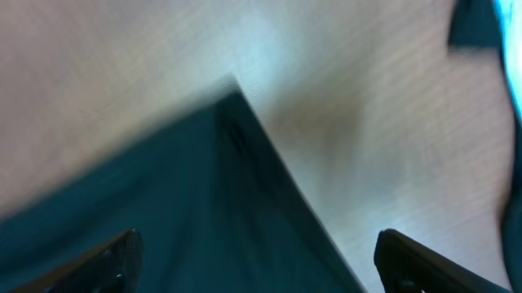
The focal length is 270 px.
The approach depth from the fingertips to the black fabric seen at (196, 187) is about 13.2 cm.
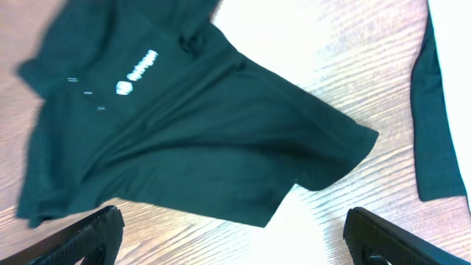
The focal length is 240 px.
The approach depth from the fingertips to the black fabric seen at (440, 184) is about 21.7 cm.
